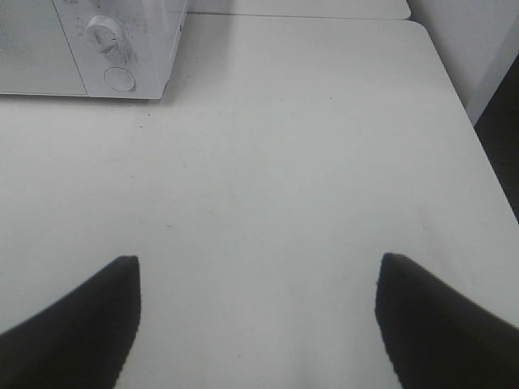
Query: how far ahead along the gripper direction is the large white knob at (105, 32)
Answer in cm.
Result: Something like 35.5 centimetres.
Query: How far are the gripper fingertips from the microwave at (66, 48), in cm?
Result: My estimate: 44.1 centimetres.
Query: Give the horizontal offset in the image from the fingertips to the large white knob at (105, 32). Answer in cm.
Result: Roughly 15.3 centimetres left for the large white knob at (105, 32).
